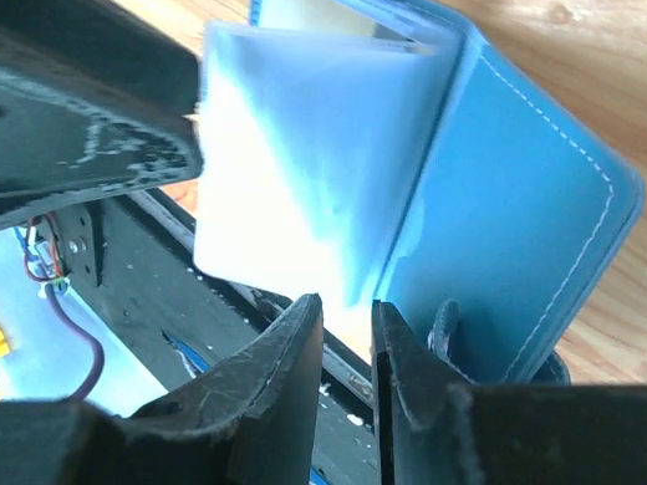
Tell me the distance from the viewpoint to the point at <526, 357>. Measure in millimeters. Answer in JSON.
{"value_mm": 107}
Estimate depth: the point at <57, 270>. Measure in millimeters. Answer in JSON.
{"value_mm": 408}
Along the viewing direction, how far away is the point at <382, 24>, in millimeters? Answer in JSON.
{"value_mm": 140}
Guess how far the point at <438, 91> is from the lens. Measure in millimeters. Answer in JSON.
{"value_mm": 138}
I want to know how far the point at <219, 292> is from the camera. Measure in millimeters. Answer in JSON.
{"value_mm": 283}
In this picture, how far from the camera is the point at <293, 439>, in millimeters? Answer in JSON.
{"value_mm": 105}
